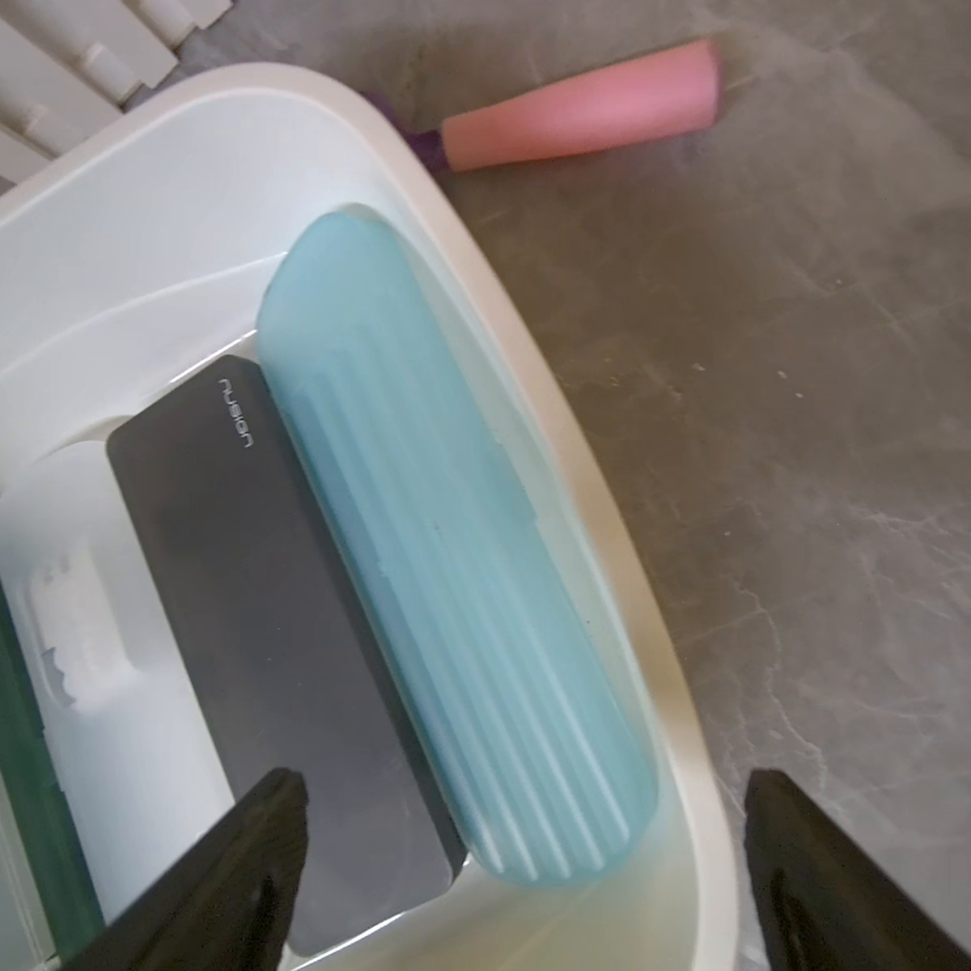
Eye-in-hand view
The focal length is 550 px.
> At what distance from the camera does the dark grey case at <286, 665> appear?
20 centimeters
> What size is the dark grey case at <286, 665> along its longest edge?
20 centimeters
